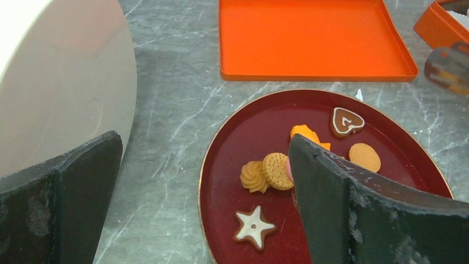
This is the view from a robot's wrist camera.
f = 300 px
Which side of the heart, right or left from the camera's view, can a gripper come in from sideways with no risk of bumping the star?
right

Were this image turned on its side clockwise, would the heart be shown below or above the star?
below

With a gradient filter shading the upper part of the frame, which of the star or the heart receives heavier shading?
the heart

